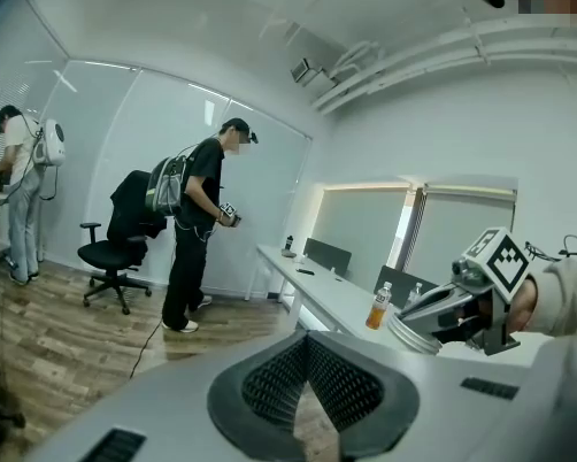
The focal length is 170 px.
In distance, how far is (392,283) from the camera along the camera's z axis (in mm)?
1041

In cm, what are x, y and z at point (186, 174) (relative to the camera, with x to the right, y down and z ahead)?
(-66.4, -37.8, 104.8)

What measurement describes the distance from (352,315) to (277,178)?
1.91m

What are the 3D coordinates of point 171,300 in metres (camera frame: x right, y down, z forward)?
(-0.903, 0.508, 1.141)

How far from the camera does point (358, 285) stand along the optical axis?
1.53 metres

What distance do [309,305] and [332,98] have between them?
2.80 metres

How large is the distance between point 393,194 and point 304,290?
123.1 cm

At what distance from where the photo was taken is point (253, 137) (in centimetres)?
134.4

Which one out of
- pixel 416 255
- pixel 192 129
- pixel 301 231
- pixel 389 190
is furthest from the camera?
pixel 301 231

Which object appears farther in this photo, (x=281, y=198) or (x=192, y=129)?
(x=281, y=198)

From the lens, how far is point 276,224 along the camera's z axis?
2.31 metres

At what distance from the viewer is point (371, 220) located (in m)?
1.61

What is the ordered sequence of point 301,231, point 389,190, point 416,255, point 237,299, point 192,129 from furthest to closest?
point 301,231
point 237,299
point 192,129
point 389,190
point 416,255

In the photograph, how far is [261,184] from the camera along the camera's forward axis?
2.16 meters

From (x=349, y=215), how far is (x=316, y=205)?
71.0 cm

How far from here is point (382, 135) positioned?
1.58 m

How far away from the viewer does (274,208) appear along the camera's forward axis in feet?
7.47

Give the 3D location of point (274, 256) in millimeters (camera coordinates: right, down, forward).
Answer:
(-143, 252, 1679)

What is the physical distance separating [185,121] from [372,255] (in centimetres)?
243.3

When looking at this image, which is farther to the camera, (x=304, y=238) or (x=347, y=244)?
(x=304, y=238)

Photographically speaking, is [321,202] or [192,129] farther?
[321,202]

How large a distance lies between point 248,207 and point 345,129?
1721 mm

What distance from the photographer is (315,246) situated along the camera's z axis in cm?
199.0
